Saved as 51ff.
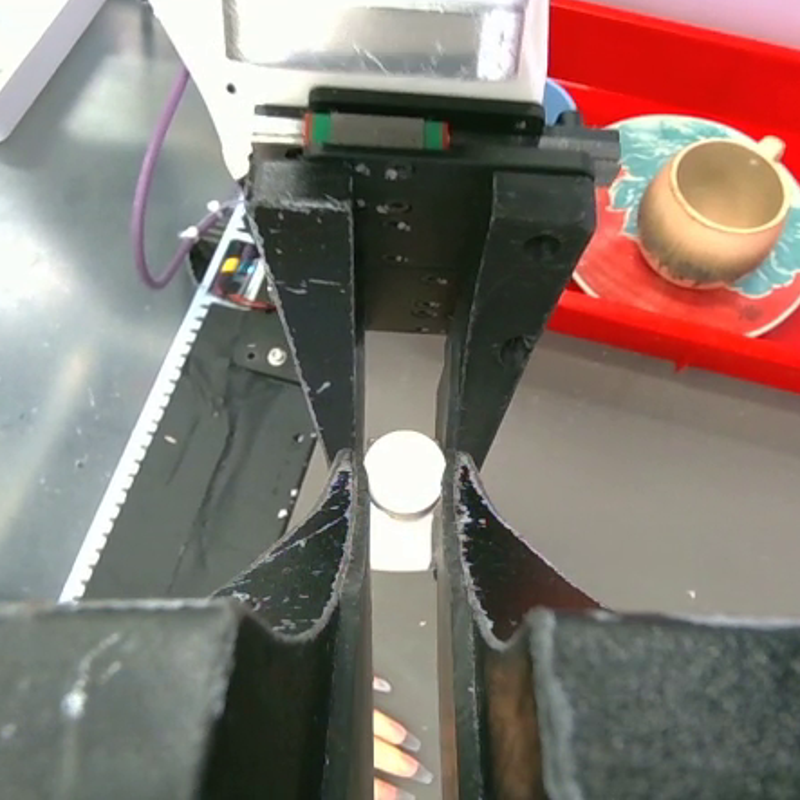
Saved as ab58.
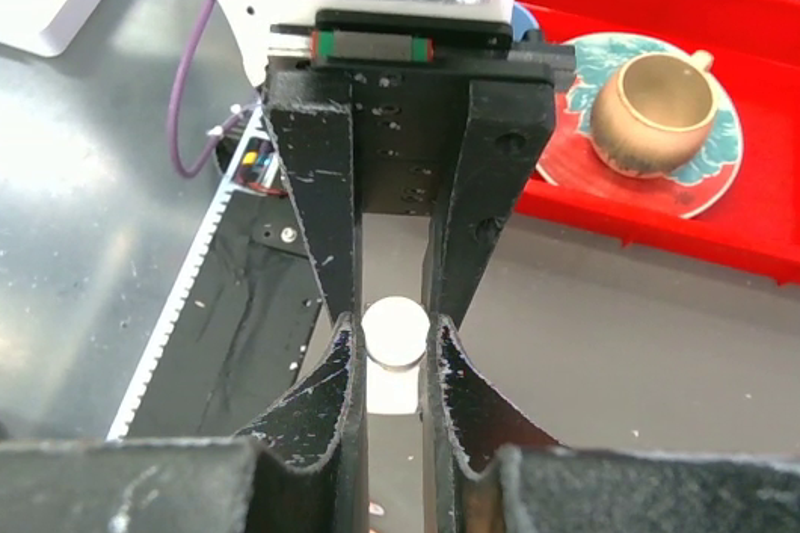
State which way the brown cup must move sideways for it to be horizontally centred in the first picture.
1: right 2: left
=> 2: left
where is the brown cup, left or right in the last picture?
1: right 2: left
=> 1: right
